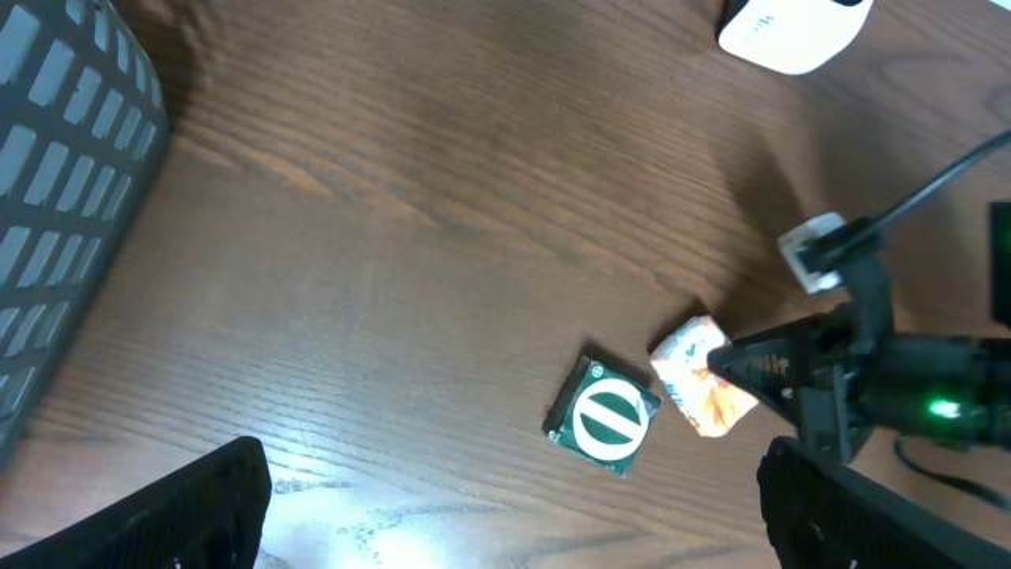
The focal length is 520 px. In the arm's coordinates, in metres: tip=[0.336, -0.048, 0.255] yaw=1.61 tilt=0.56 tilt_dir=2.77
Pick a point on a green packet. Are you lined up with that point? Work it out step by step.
Green packet: pixel (605, 408)
Spot straight below the gripper: (414, 354)
Error right in the image ~ 0.130 m
Error up in the image ~ -0.036 m
Image right, in the arm's axes = (cos(yaw), sin(yaw)) = (cos(1.61), sin(1.61)) = (-0.039, 0.999)
Image up, in the arm's axes = (-sin(yaw), cos(yaw)) = (-0.999, -0.039)
Move = error right * image right + error up * image up = 0.130 * (-0.039, 0.999) + (-0.036) * (-0.999, -0.039) = (0.031, 0.131) m
Target = tip + move = (0.336, -0.048) + (0.031, 0.131) = (0.367, 0.083) m
Distance to move = sqrt(0.031**2 + 0.131**2) = 0.135 m
Lined up (within 0.02 m)? 0.135 >= 0.02, so no
